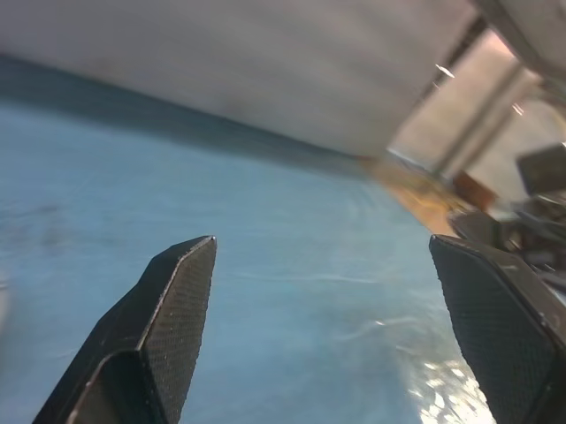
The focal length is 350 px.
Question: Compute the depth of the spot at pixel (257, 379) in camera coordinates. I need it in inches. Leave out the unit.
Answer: 9.0

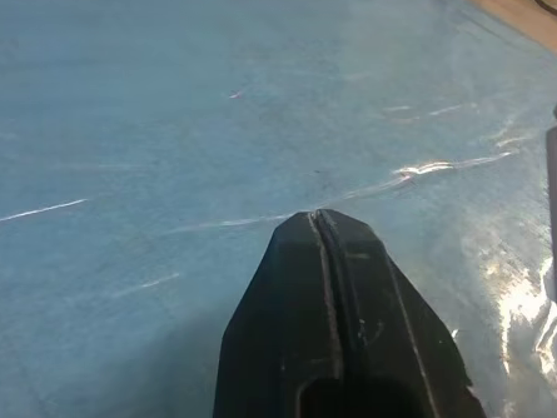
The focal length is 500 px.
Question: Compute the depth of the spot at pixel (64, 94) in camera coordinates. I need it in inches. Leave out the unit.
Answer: 6.5

